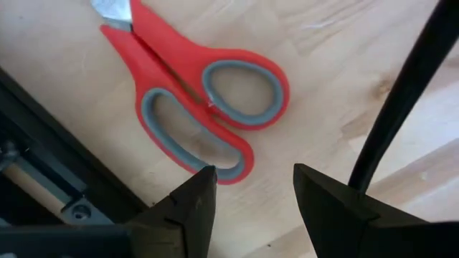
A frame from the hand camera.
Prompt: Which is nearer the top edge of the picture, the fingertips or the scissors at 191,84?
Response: The scissors at 191,84 is nearer the top of the picture than the fingertips.

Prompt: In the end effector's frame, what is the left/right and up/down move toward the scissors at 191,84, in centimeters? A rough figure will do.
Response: Shift 3 centimeters left and 4 centimeters up.

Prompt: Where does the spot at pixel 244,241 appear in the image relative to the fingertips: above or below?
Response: In the image, the spot at pixel 244,241 is below the fingertips.

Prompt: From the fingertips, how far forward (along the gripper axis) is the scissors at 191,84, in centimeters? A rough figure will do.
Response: 3 centimeters or so.

